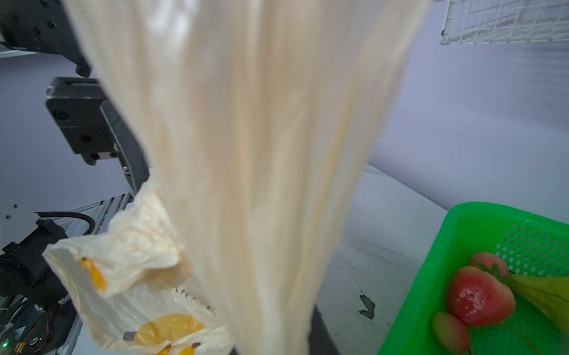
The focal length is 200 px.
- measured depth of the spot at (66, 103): 11.9 cm.
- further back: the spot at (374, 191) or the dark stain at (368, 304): The spot at (374, 191).
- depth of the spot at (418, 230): 39.6 cm.
